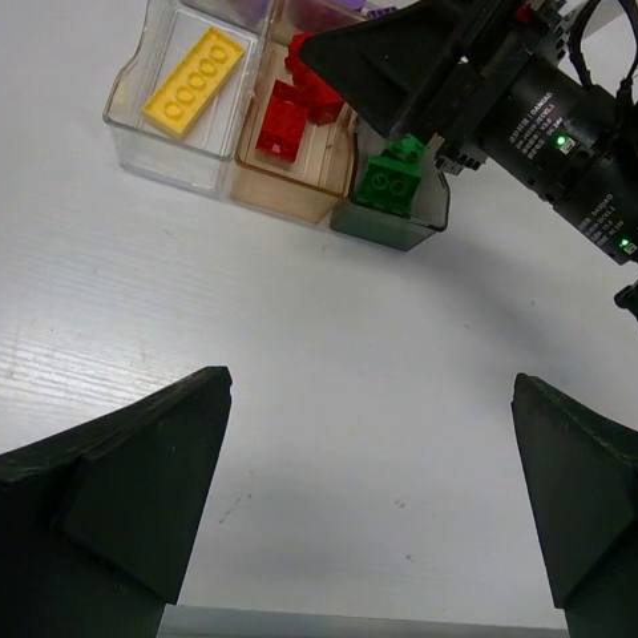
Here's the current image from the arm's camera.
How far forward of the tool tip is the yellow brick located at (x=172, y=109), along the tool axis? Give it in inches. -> 11.3 in
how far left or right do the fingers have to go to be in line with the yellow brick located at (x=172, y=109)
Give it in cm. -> 16.0 cm left
